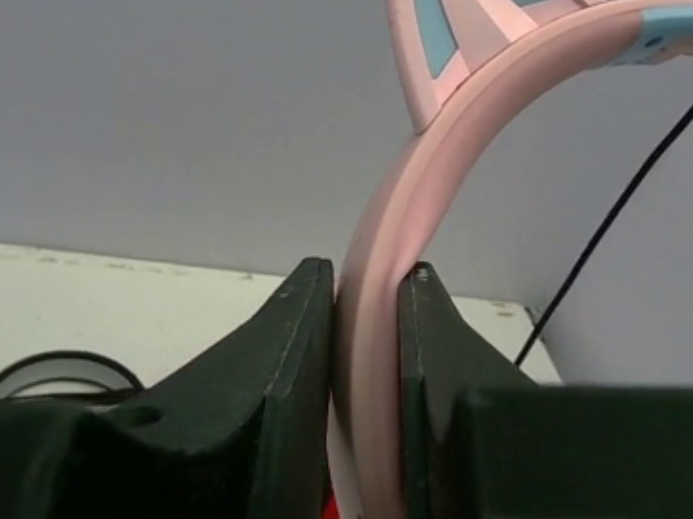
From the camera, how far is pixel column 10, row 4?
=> 63.3 centimetres
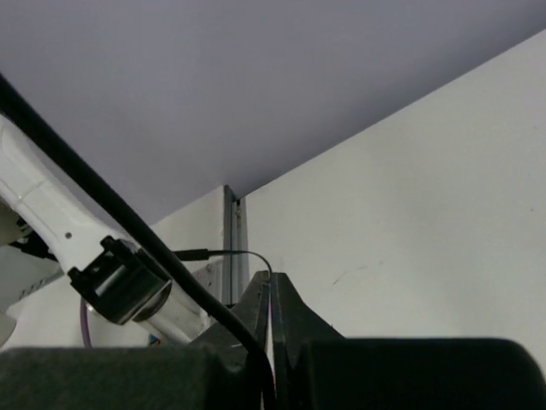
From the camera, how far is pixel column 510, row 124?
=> 46.2 centimetres
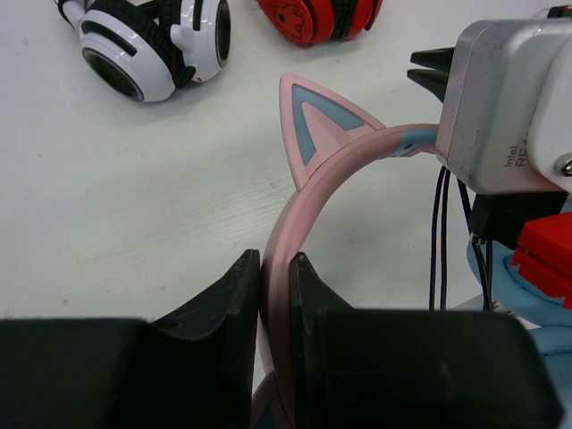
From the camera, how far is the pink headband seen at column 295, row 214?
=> 13.3 centimetres
